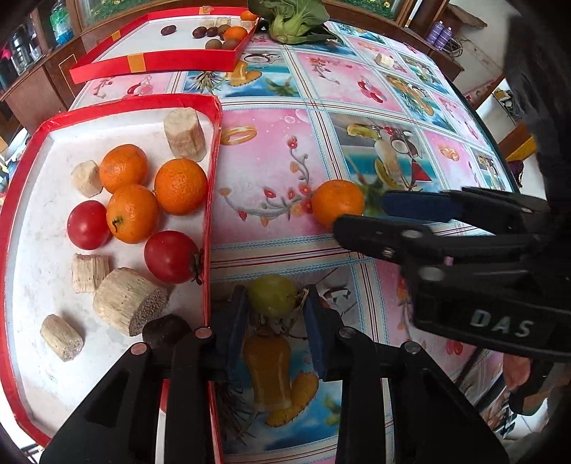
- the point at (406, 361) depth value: 5.7 cm
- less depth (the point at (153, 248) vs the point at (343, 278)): the point at (153, 248)
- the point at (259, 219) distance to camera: 14.9 cm
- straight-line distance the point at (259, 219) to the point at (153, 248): 7.2 cm
